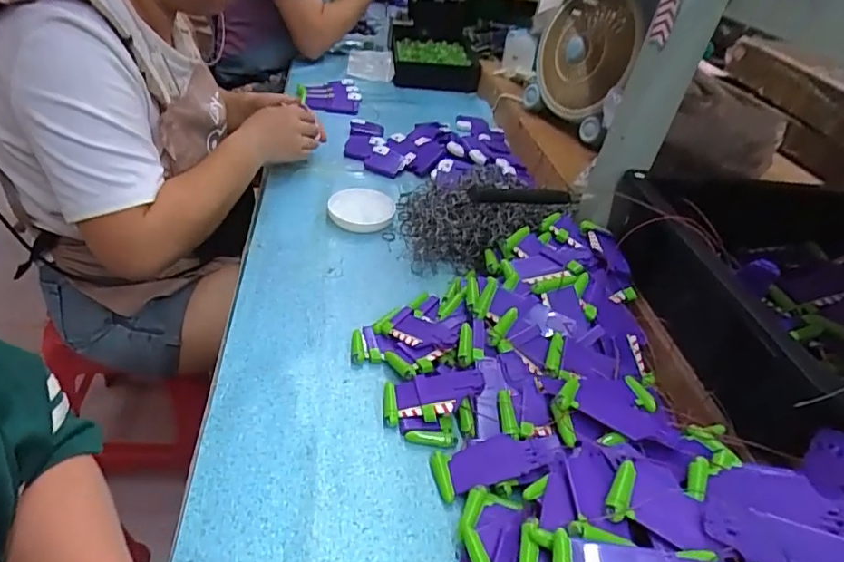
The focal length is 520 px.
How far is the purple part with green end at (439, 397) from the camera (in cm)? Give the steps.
Endpoints: (383, 405), (483, 383)
Actual span ≈ 9.0 cm
Span in the image = sqrt((483 - 383)^2 + (405 - 383)^2) = 102 px
Distance from the camera = focal length * actual span / span in the image = 520 * 9.0 / 102 = 45.9 cm
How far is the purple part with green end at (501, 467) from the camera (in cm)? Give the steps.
Endpoints: (434, 481), (555, 436)
Actual span ≈ 10.3 cm
Span in the image = sqrt((555 - 434)^2 + (481 - 436)^2) = 129 px
Distance from the camera = focal length * actual span / span in the image = 520 * 10.3 / 129 = 41.5 cm
